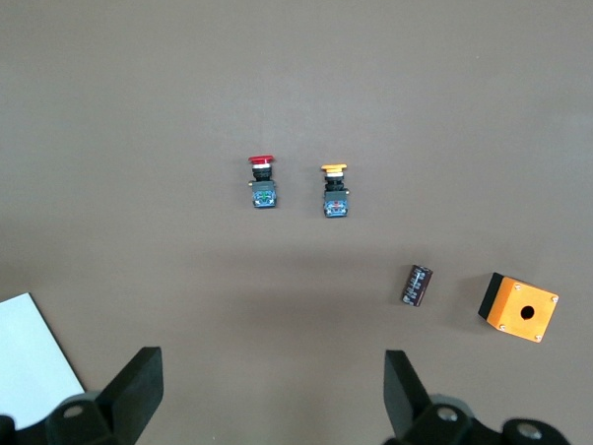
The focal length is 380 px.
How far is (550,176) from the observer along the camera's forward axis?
596 millimetres

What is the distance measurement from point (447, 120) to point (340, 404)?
0.501 m

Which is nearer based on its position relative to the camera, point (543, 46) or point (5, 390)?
point (5, 390)

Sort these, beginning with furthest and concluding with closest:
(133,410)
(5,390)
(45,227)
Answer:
(45,227) > (5,390) > (133,410)

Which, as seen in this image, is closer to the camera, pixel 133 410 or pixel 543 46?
pixel 133 410

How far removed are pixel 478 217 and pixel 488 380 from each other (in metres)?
0.283

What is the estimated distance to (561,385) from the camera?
25.18 inches

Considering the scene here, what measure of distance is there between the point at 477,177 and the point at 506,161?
0.052 m

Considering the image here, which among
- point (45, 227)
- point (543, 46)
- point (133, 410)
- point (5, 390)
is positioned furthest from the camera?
point (45, 227)

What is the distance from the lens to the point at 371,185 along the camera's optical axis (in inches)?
23.76

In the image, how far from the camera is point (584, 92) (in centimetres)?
57.9

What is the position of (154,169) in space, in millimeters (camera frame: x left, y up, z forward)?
(226, 84, 606)

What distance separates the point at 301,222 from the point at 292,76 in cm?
22.7

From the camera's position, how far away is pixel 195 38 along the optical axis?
580 mm

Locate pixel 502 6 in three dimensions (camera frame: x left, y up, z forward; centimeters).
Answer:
(-31.3, 32.8, 56.6)

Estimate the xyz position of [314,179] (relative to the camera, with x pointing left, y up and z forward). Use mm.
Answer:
(-29, 68, 604)

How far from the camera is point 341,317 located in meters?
0.632

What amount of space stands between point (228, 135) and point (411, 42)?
0.315m

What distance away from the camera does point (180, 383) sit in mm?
651

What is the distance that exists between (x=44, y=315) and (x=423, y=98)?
2.333ft

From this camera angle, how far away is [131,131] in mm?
600

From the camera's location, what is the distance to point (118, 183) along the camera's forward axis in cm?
61.0
